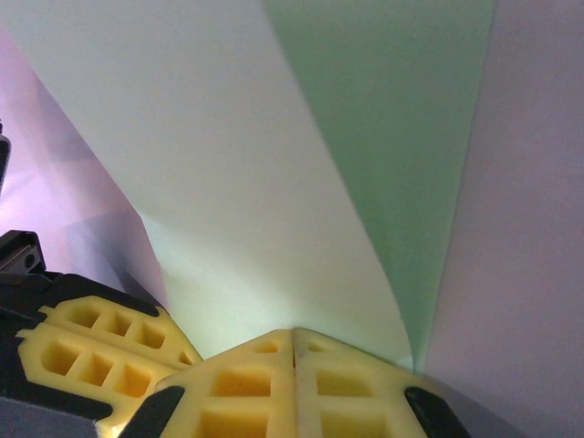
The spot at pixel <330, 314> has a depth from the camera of 83 millimetres.
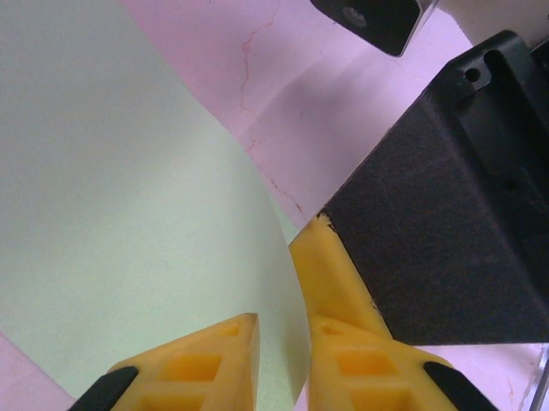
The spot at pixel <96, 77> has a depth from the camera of 122 millimetres.
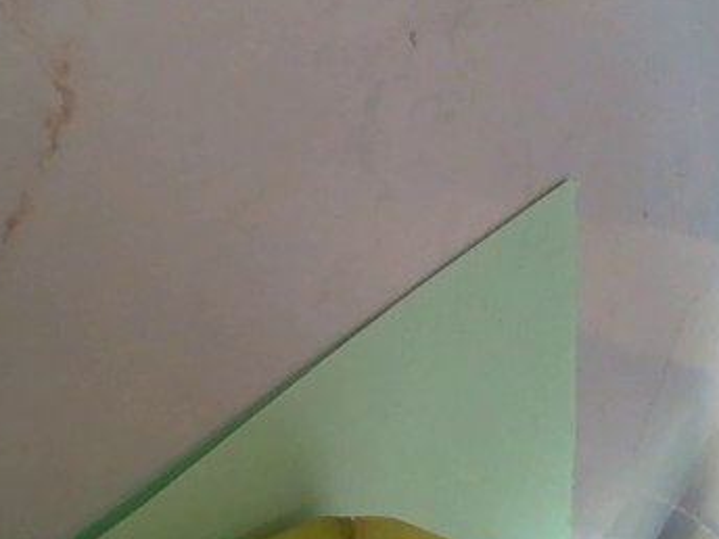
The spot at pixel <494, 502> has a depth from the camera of 132 millimetres.
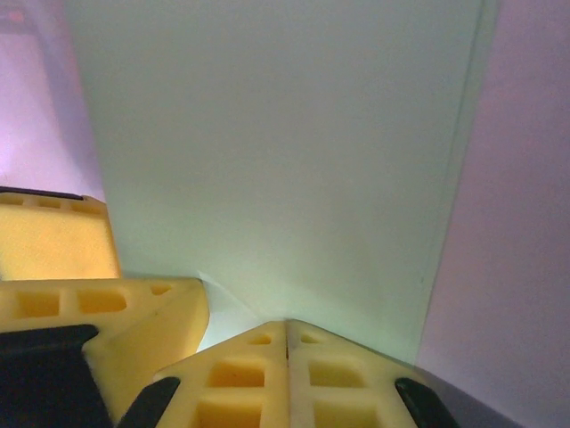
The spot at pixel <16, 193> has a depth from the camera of 131 millimetres.
